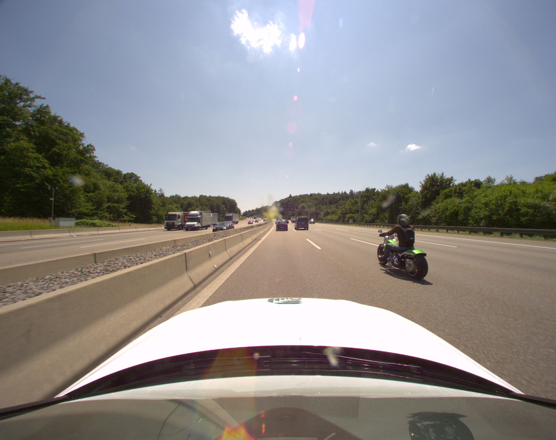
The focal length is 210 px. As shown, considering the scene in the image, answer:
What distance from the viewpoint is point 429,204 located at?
3451 cm

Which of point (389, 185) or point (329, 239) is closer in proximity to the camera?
point (329, 239)

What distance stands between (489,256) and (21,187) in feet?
182

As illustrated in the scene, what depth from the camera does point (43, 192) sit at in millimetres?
34867

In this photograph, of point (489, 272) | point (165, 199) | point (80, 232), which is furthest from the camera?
point (165, 199)

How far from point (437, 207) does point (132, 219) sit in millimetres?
67940

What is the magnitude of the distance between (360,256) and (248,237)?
26.2 feet

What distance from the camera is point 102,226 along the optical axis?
31.5 meters

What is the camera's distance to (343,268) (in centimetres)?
651

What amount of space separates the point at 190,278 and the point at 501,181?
36292 mm

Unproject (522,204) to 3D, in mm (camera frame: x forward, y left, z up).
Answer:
(19491, -22557, 1311)

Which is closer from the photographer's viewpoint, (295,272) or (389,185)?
(295,272)

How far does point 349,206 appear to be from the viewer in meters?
68.9

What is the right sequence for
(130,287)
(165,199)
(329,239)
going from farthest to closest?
(165,199), (329,239), (130,287)

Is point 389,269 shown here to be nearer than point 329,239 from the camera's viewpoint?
Yes

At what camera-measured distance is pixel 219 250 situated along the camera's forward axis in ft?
24.1

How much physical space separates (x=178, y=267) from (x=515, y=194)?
3015cm

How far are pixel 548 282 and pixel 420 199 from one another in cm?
3607

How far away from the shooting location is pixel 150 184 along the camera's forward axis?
6317cm

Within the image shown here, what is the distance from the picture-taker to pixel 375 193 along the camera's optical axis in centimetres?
6033

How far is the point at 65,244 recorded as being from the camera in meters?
15.0

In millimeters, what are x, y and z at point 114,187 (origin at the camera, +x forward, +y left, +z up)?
(54539, 43858, 7982)

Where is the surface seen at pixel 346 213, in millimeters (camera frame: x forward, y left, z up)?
(69997, -21841, 1867)
